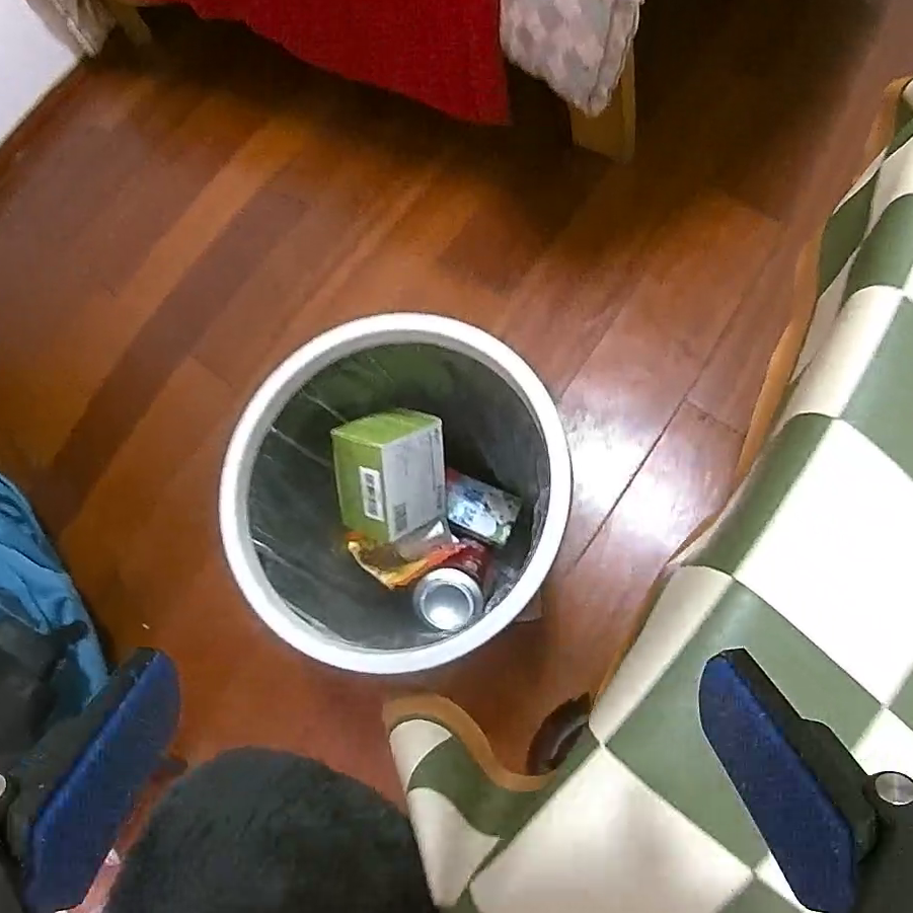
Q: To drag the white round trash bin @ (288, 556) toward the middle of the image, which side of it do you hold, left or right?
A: right
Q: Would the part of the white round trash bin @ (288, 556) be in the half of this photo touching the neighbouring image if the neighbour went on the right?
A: no
